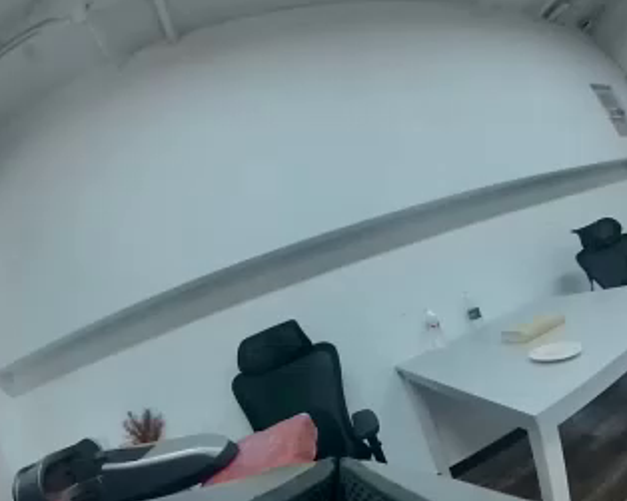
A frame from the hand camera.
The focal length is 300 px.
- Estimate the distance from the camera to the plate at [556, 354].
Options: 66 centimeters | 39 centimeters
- 66 centimeters
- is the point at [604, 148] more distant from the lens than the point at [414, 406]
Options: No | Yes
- Yes
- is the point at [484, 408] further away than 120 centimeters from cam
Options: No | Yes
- No
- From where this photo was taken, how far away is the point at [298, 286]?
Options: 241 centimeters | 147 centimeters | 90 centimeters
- 147 centimeters
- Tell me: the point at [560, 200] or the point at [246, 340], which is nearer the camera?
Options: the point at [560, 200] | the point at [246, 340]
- the point at [246, 340]
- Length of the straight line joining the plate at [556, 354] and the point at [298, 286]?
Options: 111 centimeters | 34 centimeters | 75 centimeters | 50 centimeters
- 111 centimeters
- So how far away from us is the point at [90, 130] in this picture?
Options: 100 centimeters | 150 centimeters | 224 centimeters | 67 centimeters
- 150 centimeters
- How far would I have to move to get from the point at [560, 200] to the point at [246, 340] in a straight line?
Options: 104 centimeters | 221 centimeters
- 221 centimeters
